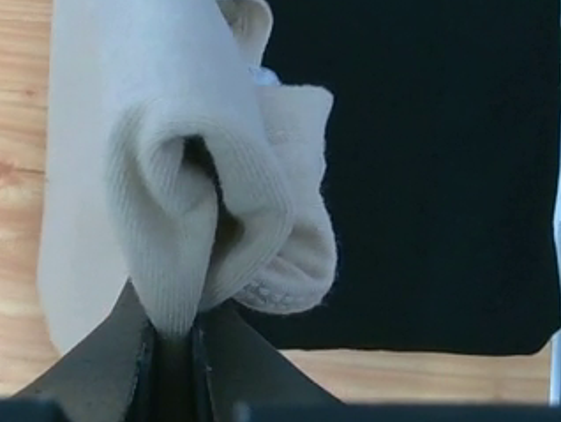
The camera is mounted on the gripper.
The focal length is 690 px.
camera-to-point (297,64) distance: 406 mm.
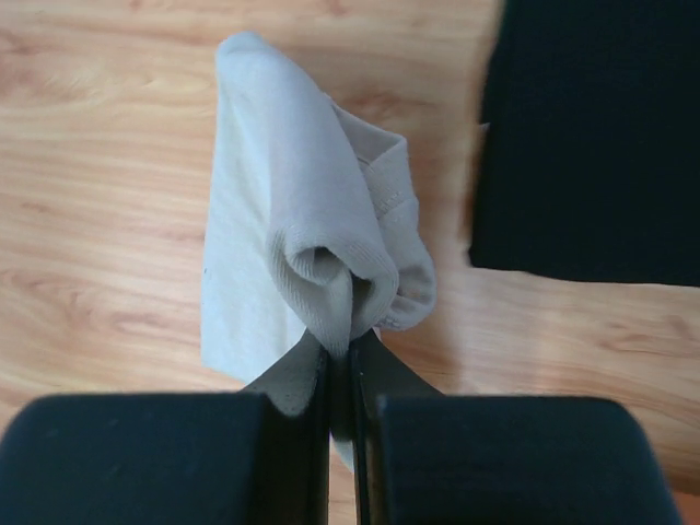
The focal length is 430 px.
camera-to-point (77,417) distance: 33 mm.
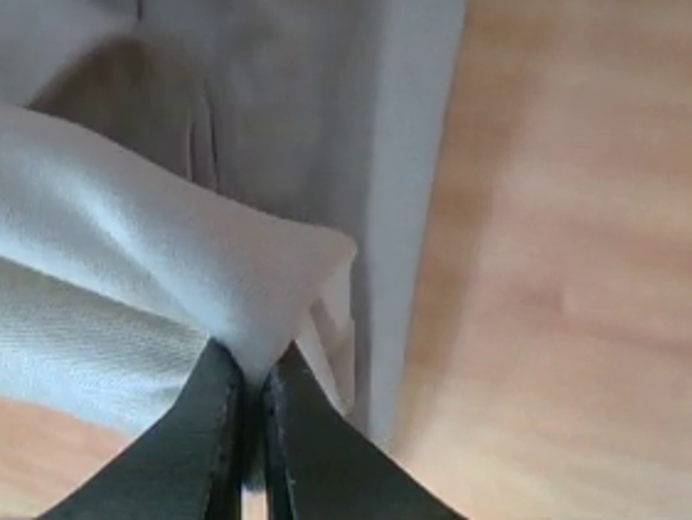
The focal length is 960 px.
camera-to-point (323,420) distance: 104 mm.
